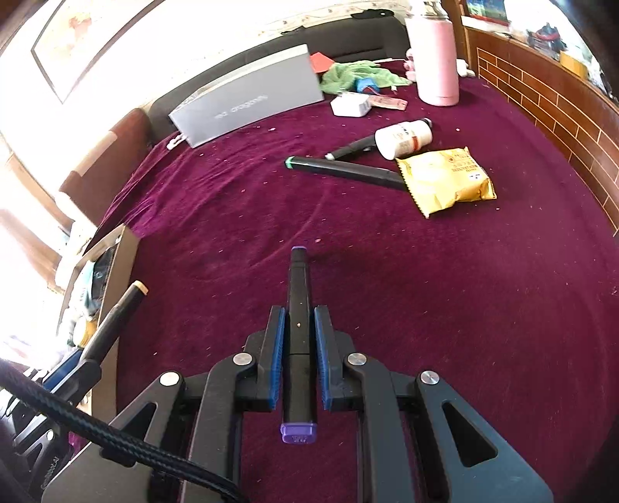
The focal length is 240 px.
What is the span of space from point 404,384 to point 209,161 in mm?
408

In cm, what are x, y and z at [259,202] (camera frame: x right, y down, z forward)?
(-4.2, -5.6, 25.3)

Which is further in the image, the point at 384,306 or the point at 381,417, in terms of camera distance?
the point at 384,306

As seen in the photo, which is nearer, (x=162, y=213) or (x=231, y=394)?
(x=231, y=394)

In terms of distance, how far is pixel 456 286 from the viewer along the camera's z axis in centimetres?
13.8

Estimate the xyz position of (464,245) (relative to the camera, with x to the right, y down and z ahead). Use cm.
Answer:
(12.7, -0.7, 15.0)

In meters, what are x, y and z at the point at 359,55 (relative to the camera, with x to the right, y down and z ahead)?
(0.340, -1.098, 0.938)

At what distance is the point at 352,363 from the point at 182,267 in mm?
223

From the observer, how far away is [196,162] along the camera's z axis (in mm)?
382

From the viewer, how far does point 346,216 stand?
0.203 metres

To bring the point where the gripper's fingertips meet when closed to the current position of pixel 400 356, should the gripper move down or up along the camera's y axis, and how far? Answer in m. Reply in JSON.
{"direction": "down", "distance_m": 0.027}

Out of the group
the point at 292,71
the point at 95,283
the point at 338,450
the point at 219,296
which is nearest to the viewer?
the point at 338,450

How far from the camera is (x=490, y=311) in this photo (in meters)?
0.119

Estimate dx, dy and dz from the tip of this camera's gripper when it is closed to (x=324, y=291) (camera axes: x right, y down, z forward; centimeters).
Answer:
(1.9, -1.0, 4.4)

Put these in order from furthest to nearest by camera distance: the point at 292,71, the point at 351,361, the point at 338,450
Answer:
1. the point at 292,71
2. the point at 338,450
3. the point at 351,361

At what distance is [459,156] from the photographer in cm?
16.2

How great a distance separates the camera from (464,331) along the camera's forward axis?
121 millimetres

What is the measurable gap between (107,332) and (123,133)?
5.656ft

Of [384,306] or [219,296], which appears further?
[219,296]

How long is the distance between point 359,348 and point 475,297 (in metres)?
0.088

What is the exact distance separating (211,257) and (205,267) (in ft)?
0.040

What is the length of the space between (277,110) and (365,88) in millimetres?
159

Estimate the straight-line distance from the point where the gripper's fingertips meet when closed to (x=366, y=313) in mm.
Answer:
51

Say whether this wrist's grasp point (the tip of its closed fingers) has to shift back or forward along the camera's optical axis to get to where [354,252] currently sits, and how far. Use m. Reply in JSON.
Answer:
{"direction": "forward", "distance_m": 0.053}

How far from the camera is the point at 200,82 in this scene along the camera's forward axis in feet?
3.627

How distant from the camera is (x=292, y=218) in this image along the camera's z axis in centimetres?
22.4

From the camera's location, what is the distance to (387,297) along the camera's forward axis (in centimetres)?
15.4
